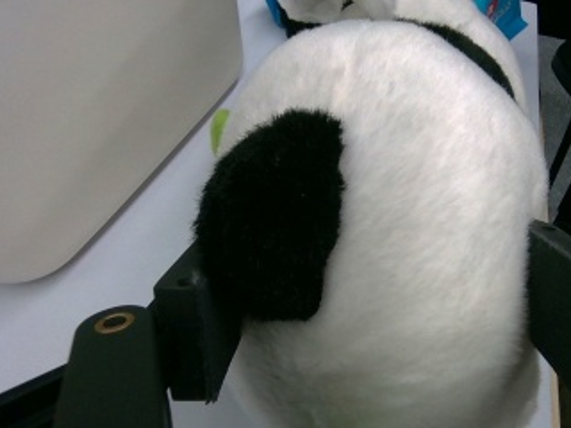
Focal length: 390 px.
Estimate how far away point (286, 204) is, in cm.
7.6
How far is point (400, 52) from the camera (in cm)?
8.4
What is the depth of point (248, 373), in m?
0.09
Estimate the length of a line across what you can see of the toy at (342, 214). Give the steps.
True size: about 8.3 cm
Edges: (198, 214), (546, 214)
Size in pixels = 546 - 198 = 348 px
